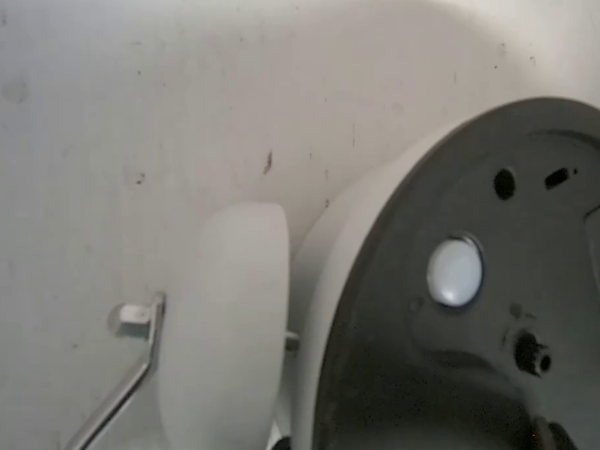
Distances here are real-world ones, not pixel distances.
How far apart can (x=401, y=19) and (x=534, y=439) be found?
11.8cm

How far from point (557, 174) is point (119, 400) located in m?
0.12

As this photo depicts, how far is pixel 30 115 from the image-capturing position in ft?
0.34

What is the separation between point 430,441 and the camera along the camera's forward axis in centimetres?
8.9

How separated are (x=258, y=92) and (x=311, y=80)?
17 mm

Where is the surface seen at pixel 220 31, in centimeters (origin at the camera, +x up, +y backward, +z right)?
(4.9, -11.8, -2.1)

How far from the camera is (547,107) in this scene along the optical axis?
0.307ft

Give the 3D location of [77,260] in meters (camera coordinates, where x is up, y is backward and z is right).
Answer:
(-0.007, -0.110, -0.050)

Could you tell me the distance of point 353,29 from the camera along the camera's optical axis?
132 mm

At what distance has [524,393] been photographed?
0.322 feet

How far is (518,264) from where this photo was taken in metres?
0.10

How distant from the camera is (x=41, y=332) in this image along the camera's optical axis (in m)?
0.11

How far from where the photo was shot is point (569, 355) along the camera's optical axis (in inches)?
4.08

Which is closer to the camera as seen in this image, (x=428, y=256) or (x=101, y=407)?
(x=428, y=256)

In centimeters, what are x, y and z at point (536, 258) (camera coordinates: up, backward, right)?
(-0.7, -9.9, 5.6)

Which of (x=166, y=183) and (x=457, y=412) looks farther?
(x=166, y=183)

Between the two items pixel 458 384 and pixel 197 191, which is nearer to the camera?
pixel 458 384

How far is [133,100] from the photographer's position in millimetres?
111

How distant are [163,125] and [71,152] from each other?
0.02 meters

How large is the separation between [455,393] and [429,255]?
0.090ft

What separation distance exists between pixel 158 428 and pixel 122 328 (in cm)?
2.5
